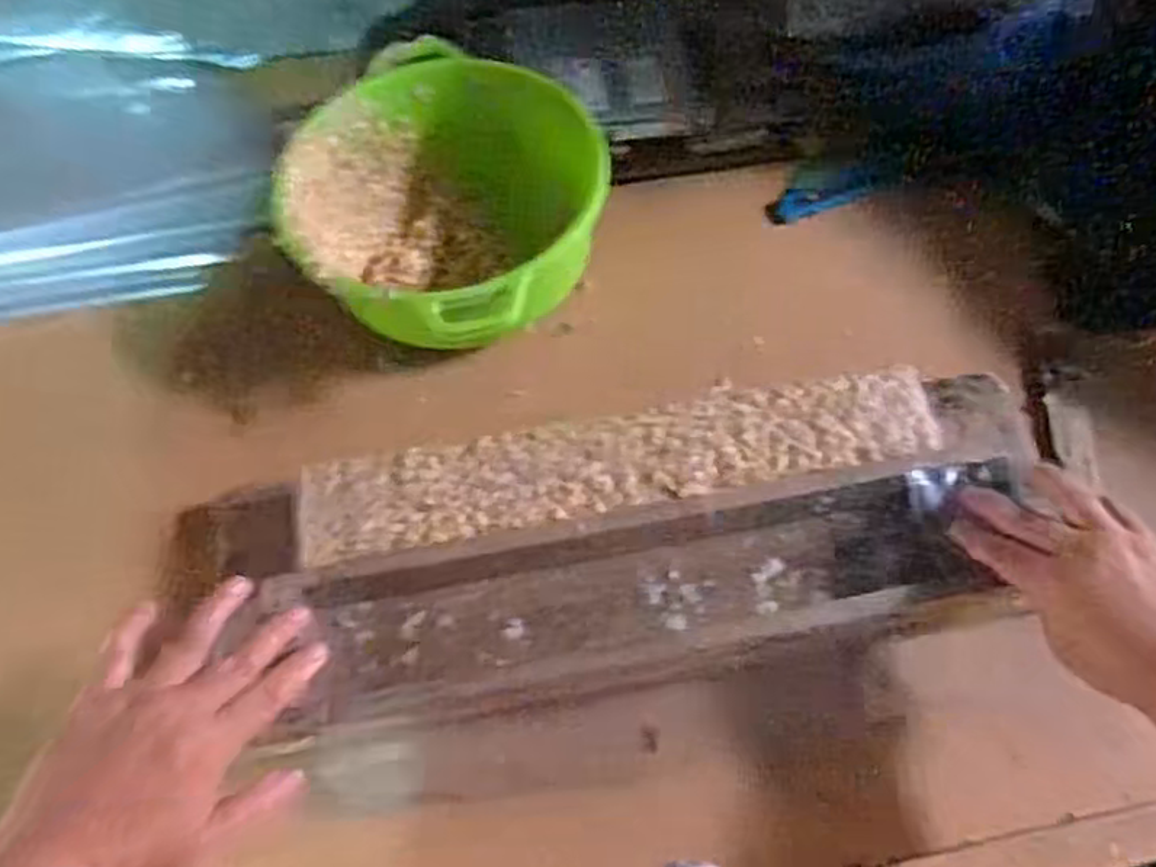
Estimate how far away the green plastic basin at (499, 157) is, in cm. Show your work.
Endpoints: (275, 195), (609, 195)
Real size ~ 22.6 cm
Apparent size = 609 - 275 = 334 px
Focal length ~ 940 px
Distance = focal length * real size / apparent size = 940 * 22.6 / 334 = 63.6 cm
